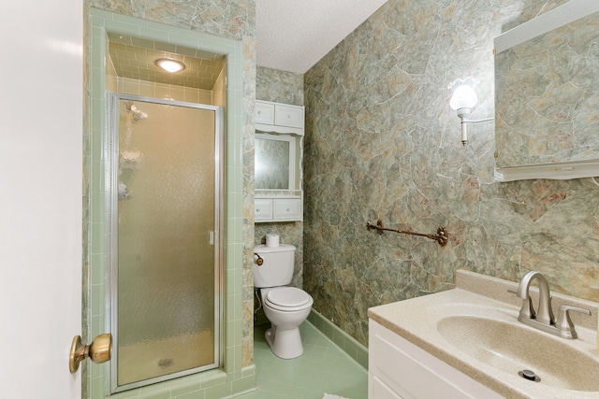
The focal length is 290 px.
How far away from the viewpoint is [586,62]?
100cm

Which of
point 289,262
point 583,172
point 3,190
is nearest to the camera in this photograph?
point 3,190

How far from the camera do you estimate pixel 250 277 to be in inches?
77.0

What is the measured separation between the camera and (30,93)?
0.33m

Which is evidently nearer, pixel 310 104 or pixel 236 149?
pixel 236 149

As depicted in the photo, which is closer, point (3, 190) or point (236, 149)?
point (3, 190)

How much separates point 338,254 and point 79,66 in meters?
2.19

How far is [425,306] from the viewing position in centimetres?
121

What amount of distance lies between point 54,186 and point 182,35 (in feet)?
5.66

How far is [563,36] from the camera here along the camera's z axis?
1.06 metres

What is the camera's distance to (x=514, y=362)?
1062 mm

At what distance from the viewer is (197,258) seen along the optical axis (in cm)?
191

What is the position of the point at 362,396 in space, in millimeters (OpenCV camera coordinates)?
(408, 1275, 1843)

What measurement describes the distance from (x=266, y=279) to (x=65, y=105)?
7.51 ft

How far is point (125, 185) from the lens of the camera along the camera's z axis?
1.76 metres

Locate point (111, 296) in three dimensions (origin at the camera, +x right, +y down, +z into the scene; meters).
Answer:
(-1.13, 0.59, 1.72)

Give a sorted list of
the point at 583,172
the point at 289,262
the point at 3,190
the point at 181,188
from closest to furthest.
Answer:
the point at 3,190
the point at 583,172
the point at 181,188
the point at 289,262

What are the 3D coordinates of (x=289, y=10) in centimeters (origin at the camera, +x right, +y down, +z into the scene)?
(-7, -135, 203)

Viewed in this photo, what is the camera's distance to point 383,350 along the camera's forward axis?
112cm

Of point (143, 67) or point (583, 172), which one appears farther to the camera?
point (143, 67)

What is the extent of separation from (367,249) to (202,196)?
124 cm

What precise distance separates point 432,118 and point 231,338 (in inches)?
72.8

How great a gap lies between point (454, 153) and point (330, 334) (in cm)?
184
